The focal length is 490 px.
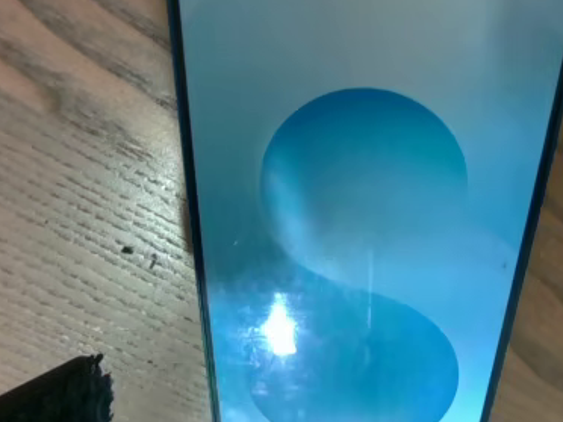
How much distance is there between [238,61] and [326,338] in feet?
0.224

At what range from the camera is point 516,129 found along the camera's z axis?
93 mm

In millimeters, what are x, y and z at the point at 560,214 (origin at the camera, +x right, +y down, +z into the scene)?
(67, 1, 109)

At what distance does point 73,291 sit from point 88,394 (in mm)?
47

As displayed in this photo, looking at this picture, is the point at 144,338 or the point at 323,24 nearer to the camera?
the point at 323,24

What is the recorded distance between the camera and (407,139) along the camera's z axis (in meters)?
0.097

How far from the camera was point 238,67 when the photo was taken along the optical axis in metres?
0.097

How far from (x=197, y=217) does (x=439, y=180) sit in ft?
0.176

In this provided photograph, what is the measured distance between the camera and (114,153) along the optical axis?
118 millimetres

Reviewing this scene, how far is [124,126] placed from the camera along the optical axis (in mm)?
115

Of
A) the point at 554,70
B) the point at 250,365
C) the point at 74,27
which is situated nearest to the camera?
the point at 554,70

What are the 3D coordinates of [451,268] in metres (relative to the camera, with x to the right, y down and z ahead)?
(0.039, 0.013, 0.108)

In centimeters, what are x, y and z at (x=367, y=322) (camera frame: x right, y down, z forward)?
(2.1, 2.7, 11.8)

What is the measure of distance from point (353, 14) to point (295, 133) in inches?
1.00

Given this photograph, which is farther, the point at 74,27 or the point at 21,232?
the point at 21,232

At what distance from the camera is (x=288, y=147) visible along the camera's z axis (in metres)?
0.102

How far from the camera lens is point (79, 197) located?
0.124m

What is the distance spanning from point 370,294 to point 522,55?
2.41 inches

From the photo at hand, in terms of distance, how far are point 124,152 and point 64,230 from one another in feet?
0.091

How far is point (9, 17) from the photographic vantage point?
0.108 meters

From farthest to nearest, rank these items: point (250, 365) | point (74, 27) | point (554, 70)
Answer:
point (250, 365)
point (74, 27)
point (554, 70)

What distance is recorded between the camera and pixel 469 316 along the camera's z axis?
4.46 inches

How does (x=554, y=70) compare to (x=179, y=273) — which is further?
(x=179, y=273)
